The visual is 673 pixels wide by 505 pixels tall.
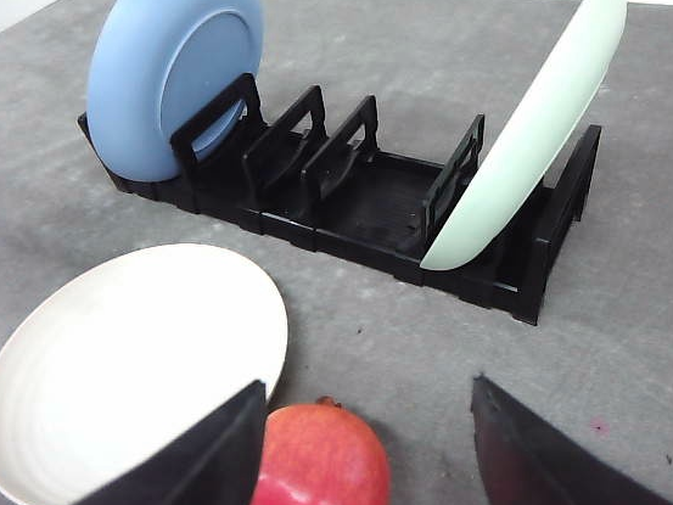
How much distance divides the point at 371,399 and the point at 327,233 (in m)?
0.134

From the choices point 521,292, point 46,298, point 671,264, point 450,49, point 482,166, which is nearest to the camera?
point 482,166

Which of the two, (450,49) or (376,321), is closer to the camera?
(376,321)

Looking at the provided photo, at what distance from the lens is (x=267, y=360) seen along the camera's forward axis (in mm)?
357

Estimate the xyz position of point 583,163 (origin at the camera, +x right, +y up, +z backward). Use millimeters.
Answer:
(154, 56, -339)

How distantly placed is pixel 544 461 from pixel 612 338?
290mm

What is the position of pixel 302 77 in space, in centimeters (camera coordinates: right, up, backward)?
(-3.7, 19.2, -61.4)

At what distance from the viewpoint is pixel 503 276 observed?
1.167 feet

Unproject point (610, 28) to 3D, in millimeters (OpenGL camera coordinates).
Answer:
(127, 104, -252)

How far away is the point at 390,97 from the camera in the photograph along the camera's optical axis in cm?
55.9

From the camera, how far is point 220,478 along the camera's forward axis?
0.093m

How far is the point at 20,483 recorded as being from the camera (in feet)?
1.077

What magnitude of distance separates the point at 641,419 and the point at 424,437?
123 millimetres

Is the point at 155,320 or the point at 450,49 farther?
the point at 450,49

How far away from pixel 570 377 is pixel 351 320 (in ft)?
0.477

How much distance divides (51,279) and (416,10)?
0.508 m

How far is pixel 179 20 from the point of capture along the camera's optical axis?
375mm

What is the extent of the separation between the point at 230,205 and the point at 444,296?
191 mm

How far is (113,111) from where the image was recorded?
0.383 m

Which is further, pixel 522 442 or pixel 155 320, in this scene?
pixel 155 320

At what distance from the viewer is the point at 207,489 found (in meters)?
0.088

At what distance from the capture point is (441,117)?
52.3 centimetres

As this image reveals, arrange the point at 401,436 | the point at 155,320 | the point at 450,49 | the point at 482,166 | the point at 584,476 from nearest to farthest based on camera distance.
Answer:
1. the point at 584,476
2. the point at 482,166
3. the point at 401,436
4. the point at 155,320
5. the point at 450,49
